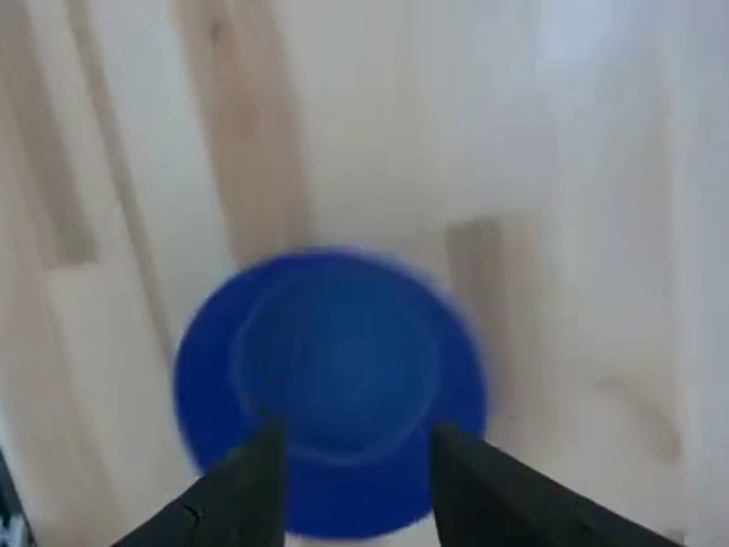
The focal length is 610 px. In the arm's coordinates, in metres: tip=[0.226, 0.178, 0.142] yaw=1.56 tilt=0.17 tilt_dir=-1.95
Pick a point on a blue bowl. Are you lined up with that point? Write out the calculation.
Blue bowl: at (330, 393)
Going straight down, the gripper lands at: (381, 276)
Offset right in the image ~ -0.019 m
Offset up in the image ~ -0.050 m
Image right, in the arm's axes = (cos(yaw), sin(yaw)) = (cos(1.56), sin(1.56)) = (0.011, 1.000)
Image up, in the arm's axes = (-sin(yaw), cos(yaw)) = (-1.000, 0.011)
Move = offset right * image right + offset up * image up = -0.019 * (0.011, 1.000) + (-0.050) * (-1.000, 0.011) = (0.050, -0.020) m
Goal = tip + move = (0.226, 0.178) + (0.050, -0.020) = (0.276, 0.158) m
Distance to move = sqrt(0.050**2 + (-0.020)**2) = 0.054 m
Lined up (within 0.02 m)? 0.054 >= 0.02, so no
